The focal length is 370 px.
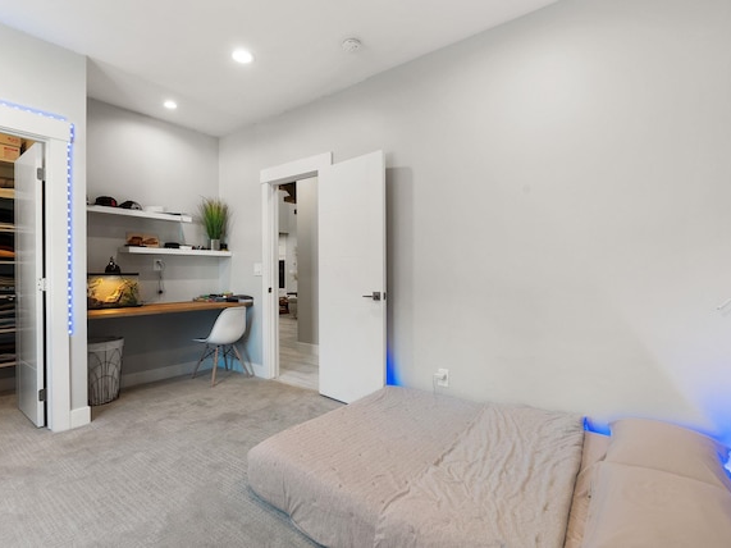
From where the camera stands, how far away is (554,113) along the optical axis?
92.0 inches

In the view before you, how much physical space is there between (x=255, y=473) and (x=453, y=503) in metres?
0.97

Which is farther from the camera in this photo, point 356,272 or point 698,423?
point 356,272

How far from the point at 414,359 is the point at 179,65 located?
3.03m

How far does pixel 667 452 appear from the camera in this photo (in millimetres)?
1533

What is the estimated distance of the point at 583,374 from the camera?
2264mm

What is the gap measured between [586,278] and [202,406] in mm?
3060

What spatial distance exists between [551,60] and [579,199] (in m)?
0.90

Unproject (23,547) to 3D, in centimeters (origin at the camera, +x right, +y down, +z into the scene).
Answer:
(-143, 114, 148)

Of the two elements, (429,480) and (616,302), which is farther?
(616,302)

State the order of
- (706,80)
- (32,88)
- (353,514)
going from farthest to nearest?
1. (32,88)
2. (706,80)
3. (353,514)

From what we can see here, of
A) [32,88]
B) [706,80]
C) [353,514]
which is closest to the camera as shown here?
[353,514]

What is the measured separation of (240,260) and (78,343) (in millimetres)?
1849

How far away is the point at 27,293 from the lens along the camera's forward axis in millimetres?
2759

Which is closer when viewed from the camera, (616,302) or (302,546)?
(302,546)

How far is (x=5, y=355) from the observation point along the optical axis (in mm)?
3378

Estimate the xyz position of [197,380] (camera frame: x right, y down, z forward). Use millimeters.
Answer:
(-1806, 1148, 3871)

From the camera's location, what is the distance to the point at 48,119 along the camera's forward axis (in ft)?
8.34

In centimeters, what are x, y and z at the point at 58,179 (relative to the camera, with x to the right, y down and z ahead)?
(-225, -69, 259)

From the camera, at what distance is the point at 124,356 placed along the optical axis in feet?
12.1

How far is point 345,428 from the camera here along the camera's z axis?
2059 mm

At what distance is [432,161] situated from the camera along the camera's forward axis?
9.28 ft

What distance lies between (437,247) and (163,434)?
2406 millimetres
